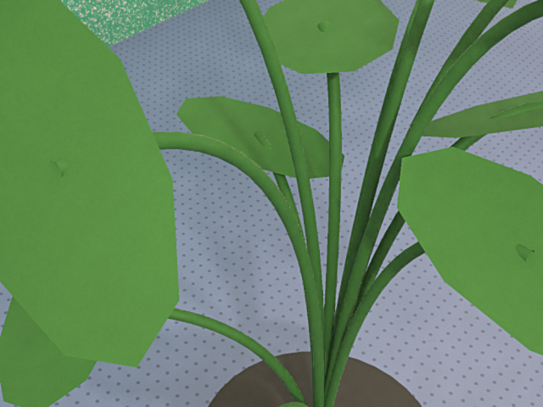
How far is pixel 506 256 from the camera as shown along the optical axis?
0.198 metres

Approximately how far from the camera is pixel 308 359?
36.3cm

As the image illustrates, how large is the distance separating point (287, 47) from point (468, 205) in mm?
79

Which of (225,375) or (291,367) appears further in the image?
(225,375)

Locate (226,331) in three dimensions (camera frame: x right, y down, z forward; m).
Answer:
(-0.016, 0.045, 0.272)

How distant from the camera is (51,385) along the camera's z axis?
9.10 inches

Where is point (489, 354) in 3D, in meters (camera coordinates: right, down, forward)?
(0.137, 0.094, 0.488)

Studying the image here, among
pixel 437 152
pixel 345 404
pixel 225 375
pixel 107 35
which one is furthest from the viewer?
pixel 107 35

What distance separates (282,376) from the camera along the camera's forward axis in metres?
0.292

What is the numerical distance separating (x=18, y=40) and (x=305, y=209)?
4.40 inches

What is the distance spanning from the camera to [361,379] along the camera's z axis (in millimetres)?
354

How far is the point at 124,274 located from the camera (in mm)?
148

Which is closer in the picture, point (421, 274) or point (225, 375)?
point (225, 375)

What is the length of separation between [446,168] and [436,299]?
1.082 ft

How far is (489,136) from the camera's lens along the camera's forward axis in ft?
2.229

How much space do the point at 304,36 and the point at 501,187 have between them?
3.20 inches

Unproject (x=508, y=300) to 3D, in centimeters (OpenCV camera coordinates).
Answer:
(5.8, 2.4, 19.2)

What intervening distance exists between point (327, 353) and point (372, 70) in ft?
1.690

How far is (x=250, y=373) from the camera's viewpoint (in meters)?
0.355

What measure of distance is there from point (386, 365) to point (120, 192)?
1.181 feet

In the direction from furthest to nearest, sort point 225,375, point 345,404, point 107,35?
1. point 107,35
2. point 225,375
3. point 345,404

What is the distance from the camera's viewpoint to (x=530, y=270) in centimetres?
19.7
